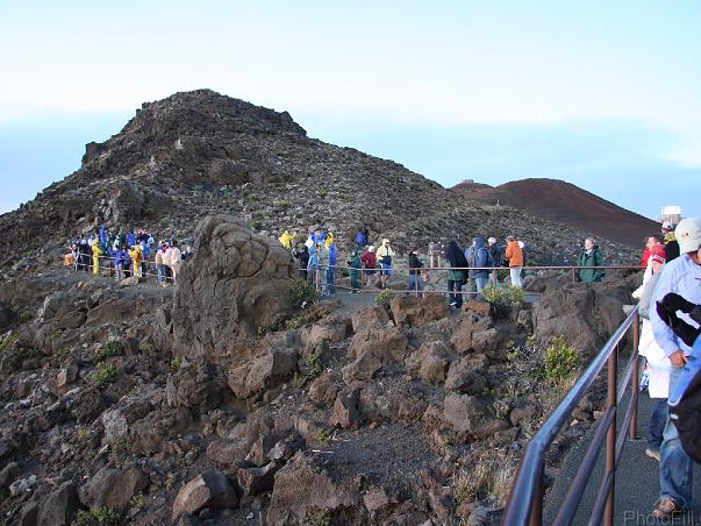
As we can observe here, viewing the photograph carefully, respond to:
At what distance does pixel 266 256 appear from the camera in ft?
51.0

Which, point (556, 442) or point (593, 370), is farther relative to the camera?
point (556, 442)

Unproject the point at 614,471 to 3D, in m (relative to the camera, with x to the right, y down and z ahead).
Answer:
(1.51, 1.20, 3.77)

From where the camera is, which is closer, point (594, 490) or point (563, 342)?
point (594, 490)

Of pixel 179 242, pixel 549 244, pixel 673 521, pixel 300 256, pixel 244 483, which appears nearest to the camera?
pixel 673 521

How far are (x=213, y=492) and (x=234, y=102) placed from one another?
189 feet

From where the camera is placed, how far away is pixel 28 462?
13.3m

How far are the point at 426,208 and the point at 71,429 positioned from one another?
3283 cm

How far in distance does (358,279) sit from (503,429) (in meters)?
12.2

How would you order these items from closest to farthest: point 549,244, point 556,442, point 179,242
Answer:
point 556,442
point 179,242
point 549,244

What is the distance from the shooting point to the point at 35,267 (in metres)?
32.4

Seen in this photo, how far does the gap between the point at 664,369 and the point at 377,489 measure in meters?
4.14

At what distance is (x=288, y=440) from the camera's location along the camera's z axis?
32.5ft

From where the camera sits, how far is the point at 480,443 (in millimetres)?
8658

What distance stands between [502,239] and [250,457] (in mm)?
31045

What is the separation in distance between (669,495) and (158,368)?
12751mm

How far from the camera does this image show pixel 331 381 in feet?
37.2

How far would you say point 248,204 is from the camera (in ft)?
132

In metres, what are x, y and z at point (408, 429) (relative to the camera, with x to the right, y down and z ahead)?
(0.86, 2.48, 9.70)

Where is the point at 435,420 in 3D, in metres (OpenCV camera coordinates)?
(1.24, 2.30, 9.51)

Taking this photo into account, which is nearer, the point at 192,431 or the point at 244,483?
the point at 244,483

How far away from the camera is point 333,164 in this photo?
49964 millimetres

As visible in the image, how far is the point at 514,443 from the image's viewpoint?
8104mm
